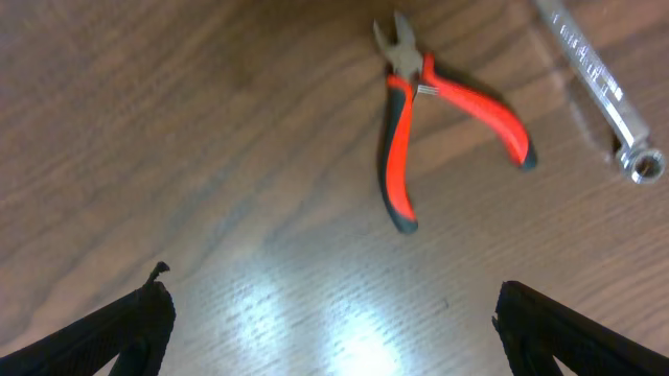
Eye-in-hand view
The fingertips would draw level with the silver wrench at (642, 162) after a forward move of 102 mm.
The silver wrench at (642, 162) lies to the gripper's right.
